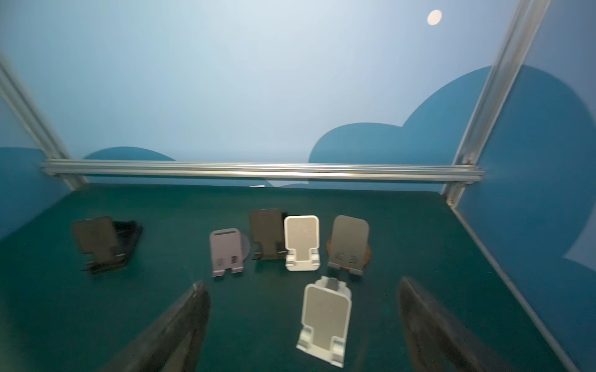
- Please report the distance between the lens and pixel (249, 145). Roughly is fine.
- 61cm
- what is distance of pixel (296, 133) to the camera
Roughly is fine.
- 57cm
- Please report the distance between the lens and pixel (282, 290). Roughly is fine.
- 40cm
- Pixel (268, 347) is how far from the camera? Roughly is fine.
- 33cm
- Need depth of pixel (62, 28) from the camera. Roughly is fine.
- 48cm
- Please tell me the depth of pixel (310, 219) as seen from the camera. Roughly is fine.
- 41cm
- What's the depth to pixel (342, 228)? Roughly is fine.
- 42cm
